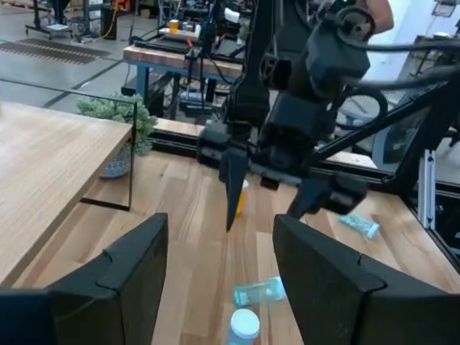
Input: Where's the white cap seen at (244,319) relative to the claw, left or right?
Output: right
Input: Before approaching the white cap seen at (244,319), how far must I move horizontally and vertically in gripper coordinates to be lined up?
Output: 3 cm to the right, 17 cm down
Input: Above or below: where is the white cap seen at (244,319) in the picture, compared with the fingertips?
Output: below
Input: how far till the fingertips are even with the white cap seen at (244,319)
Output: 13 cm
